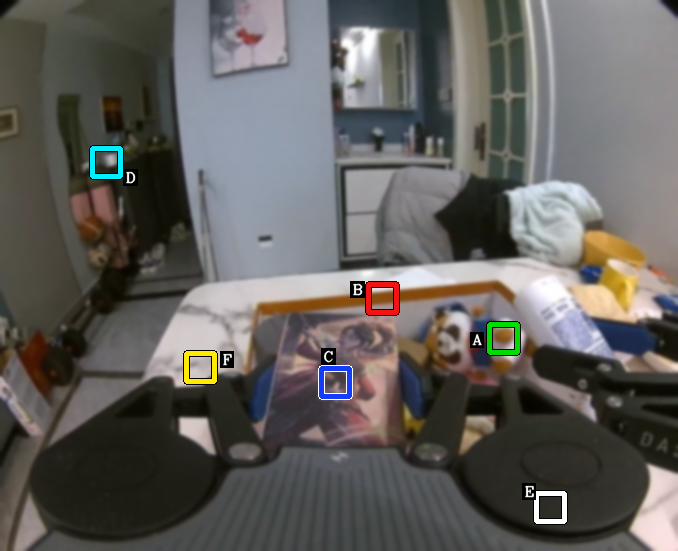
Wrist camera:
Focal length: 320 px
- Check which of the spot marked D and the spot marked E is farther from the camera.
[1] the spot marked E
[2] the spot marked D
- [2]
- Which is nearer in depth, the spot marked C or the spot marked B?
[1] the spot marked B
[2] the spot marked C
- [2]
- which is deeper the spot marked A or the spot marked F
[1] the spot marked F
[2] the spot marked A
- [1]
